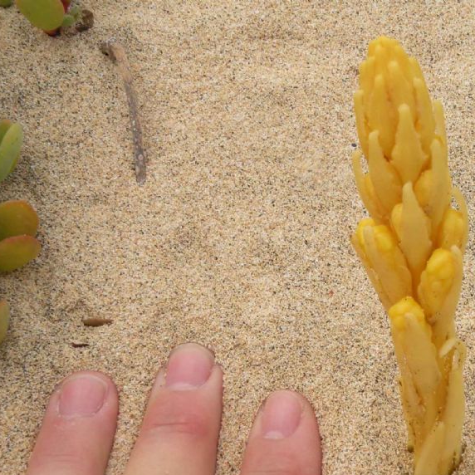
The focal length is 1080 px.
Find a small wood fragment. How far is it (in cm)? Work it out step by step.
Position in the image: (132, 105)
Opposite edges: (115, 42), (143, 182)
Size in pixels = √((143 − 115)² + (182 − 42)²) = 143 px
True size ≈ 2.9 cm
Distance = focal length × true size ÷ size in pixels = 1080 × 2.9 ÷ 143 = 21.9 cm
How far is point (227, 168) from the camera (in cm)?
21.2
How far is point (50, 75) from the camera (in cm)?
22.4
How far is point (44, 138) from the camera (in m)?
0.214
